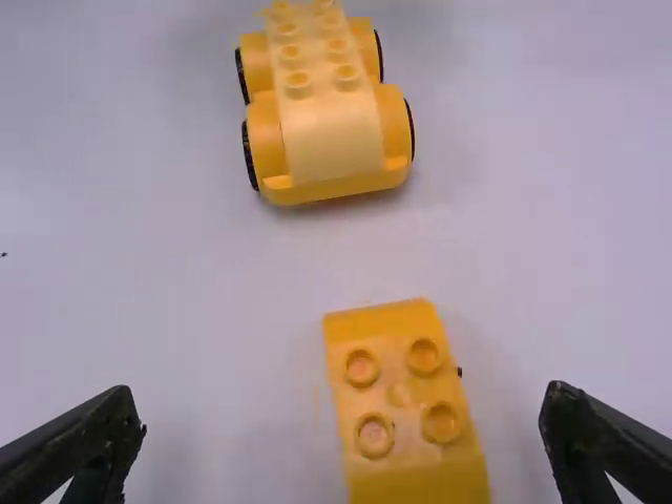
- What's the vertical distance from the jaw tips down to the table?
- About 0.024 metres.
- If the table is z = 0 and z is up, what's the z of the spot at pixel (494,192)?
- About 0.000 metres.
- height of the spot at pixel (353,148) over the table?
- About 0.029 metres.
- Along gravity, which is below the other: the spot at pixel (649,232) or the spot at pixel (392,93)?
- The spot at pixel (649,232).
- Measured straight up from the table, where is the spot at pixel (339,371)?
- About 0.024 metres.
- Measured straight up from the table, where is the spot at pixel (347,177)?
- About 0.020 metres.
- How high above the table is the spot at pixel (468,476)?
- About 0.021 metres.
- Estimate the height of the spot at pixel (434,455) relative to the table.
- About 0.023 metres.
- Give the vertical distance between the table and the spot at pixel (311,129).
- About 0.035 metres.
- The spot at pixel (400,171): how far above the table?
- About 0.016 metres.
